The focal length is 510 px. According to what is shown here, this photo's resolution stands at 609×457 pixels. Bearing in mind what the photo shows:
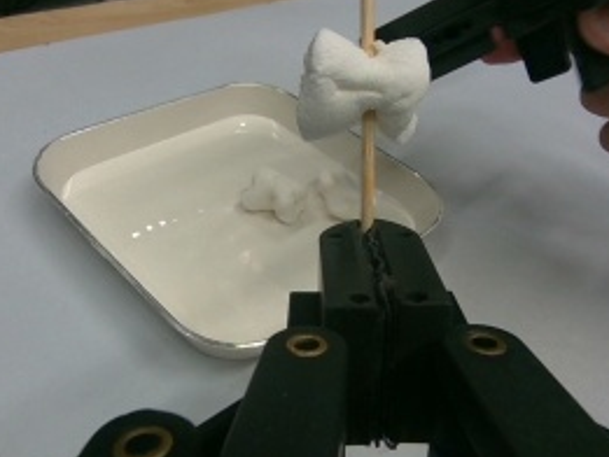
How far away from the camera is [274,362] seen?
6.9 centimetres

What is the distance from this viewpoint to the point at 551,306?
0.234 metres

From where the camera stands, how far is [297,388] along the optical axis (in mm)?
64

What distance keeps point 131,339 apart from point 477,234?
0.581 feet

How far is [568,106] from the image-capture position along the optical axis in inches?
15.85

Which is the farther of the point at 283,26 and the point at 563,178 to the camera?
the point at 283,26

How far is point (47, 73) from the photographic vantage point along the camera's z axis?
0.313 meters

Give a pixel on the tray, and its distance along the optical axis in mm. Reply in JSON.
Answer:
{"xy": [162, 241], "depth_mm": 224}

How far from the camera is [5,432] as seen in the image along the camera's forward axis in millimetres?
156

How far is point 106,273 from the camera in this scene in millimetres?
208

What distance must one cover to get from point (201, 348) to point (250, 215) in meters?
0.084

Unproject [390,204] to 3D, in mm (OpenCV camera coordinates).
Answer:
(46, -13, 267)

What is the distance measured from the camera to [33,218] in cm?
22.5

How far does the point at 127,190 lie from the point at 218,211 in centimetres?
4.5

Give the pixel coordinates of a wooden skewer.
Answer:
(365, 152)

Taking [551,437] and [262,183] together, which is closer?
[551,437]

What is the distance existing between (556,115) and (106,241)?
337mm

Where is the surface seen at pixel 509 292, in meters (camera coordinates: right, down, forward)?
(0.098, 0.031, 0.237)

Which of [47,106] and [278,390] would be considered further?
[47,106]
